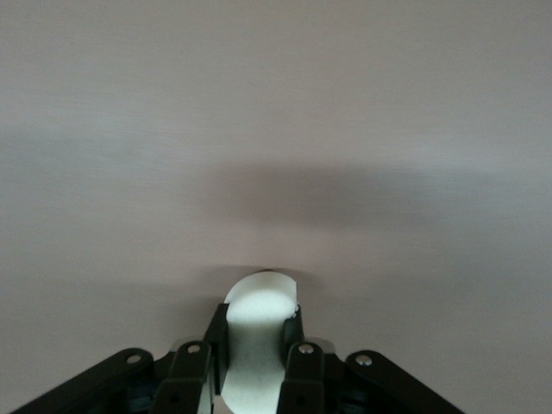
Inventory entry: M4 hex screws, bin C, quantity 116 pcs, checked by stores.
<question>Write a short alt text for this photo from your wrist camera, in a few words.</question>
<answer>Gripper holding a pale rounded object</answer>
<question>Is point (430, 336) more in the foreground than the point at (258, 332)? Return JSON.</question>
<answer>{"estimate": false}</answer>
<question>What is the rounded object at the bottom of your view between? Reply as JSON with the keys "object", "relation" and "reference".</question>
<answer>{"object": "rounded object", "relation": "between", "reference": "gripper fingers"}</answer>
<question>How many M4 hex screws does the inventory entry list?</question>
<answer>The entry lists 116 pcs of M4 hex screws.</answer>
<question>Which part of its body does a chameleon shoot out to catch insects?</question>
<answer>A chameleon shoots out its long, sticky tongue to catch insects.</answer>
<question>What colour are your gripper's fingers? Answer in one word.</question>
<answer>Black</answer>
